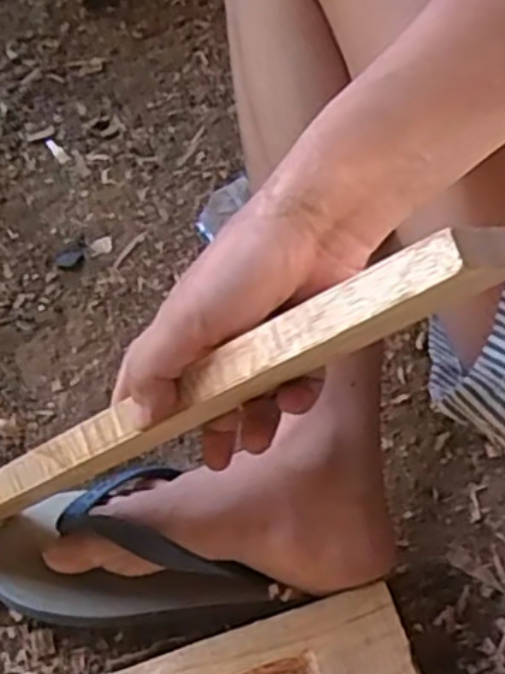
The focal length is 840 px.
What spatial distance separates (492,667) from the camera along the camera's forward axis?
53.8 centimetres

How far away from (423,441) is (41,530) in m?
0.270

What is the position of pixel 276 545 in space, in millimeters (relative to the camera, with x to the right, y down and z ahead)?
(14, 126, 500)

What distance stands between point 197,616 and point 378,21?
36.2cm

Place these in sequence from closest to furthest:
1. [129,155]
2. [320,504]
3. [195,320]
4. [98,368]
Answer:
1. [195,320]
2. [320,504]
3. [98,368]
4. [129,155]

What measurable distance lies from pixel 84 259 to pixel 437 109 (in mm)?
385

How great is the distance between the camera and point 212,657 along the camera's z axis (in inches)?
18.99

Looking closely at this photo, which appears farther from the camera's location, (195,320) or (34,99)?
(34,99)

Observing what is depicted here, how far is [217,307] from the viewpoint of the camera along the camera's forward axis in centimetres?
34.4

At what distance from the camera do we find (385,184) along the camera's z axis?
358mm

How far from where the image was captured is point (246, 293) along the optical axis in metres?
0.347

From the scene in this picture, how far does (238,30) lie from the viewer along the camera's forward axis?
19.39 inches

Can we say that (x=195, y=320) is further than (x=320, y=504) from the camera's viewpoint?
No

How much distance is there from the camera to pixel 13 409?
0.627 metres

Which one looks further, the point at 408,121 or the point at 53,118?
the point at 53,118

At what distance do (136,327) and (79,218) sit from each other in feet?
0.362

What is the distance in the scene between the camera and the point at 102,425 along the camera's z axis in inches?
15.41

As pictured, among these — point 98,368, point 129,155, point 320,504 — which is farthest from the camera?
point 129,155

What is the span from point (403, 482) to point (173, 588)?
0.594 ft

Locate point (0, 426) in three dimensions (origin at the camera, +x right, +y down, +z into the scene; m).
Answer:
(-0.190, 0.068, 0.618)

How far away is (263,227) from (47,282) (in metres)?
0.369

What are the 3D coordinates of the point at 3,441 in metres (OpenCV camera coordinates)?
(-0.186, 0.077, 0.611)

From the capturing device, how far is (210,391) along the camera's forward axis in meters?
0.354
